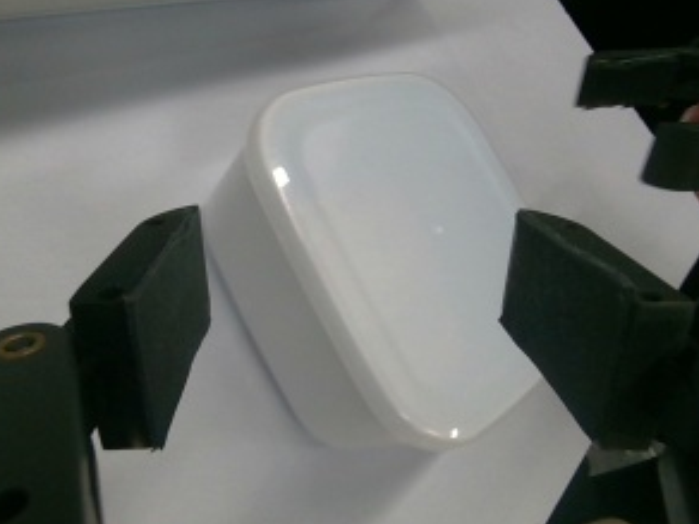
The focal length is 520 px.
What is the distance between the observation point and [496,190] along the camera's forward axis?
21.1 centimetres

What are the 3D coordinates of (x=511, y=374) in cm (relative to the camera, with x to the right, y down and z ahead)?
(5.3, 3.7, 17.5)

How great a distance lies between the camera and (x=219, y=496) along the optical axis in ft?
0.552

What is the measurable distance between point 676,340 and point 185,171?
0.178 metres

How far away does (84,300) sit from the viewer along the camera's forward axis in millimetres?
65

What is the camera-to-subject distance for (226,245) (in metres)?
0.183

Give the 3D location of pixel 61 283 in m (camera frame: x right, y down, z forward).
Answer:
(-0.094, 0.007, 0.164)

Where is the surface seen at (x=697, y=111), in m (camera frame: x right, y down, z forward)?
(0.165, -0.072, 0.253)

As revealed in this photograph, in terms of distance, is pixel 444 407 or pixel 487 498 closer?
pixel 444 407

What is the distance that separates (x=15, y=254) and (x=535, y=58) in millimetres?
413

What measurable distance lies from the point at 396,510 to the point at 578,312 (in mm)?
148

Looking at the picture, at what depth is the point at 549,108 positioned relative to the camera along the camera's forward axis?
41.4 centimetres

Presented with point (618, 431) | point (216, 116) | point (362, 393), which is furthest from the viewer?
point (216, 116)

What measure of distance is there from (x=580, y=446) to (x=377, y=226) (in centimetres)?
19.8

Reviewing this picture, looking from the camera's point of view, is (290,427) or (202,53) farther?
(202,53)

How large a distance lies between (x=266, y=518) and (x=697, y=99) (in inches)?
10.26

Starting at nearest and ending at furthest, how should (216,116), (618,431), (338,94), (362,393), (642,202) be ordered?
(618,431), (362,393), (338,94), (216,116), (642,202)

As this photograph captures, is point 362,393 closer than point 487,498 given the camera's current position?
Yes

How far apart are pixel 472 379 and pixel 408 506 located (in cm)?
7.7

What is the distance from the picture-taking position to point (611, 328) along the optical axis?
8.0cm

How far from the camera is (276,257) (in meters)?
0.161

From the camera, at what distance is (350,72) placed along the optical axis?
0.290m

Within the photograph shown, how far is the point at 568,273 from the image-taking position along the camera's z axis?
0.092m
